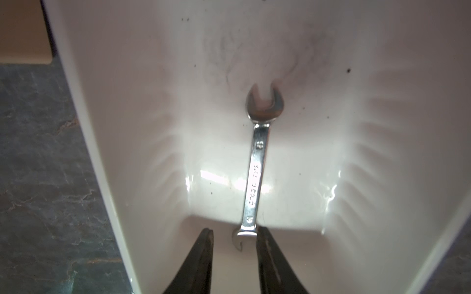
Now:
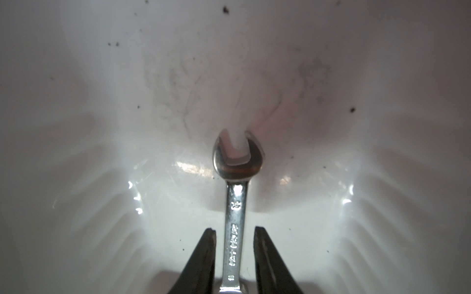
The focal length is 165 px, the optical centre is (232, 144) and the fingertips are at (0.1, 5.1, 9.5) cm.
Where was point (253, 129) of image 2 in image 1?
[276, 84]
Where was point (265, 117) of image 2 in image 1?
[285, 75]
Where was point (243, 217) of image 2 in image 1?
[264, 156]
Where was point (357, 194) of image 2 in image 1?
[353, 139]
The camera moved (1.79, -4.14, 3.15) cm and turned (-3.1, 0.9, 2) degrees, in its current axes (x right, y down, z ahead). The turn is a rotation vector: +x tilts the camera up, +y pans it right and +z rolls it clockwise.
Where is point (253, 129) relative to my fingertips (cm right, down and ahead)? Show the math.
Same point in image 1: (276, 84)
Lens distortion: small, but non-square pixels can throw off triangulation
Depth ≈ 8.9 cm
Right of the camera = (x - centre x) * depth / focal length = (253 - 232) * 8.9 / 165 = 1.1 cm
Down from the camera = (y - centre y) * depth / focal length = (129 - 144) * 8.9 / 165 = -0.8 cm
Offset = (right, down, depth) - fingertips = (1.1, -0.8, 8.9) - (0.1, 5.1, 9.5) = (1.0, -5.9, -0.6) cm
Would the fingertips close on that exact spot? no
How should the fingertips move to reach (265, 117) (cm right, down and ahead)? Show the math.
Same point in image 1: (285, 75)
Lens distortion: small
Corrected for the turn = (285, 75) rotated by (3.1, -0.9, -2) degrees = (281, 63)
Shift in y = 63 - 117 = -54 px
Pixels from centre = 63 - 144 = -81 px
Depth = (focal length * move down - pixels from centre * move ahead) / shift = (165 * (-4.14) - (-81) * 3.15) / (-54) = (-683.1 - (-255.15)) / (-54) = -427.95 / (-54) = 7.9 cm
Right of the camera = (x - centre x) * depth / focal length = (265 - 232) * 7.9 / 165 = 1.6 cm
Down from the camera = (y - centre y) * depth / focal length = (117 - 144) * 7.9 / 165 = -1.3 cm
Offset = (right, down, depth) - fingertips = (1.6, -1.3, 7.9) - (0.1, 5.1, 9.5) = (1.5, -6.4, -1.6) cm
Would the fingertips close on that exact spot? no
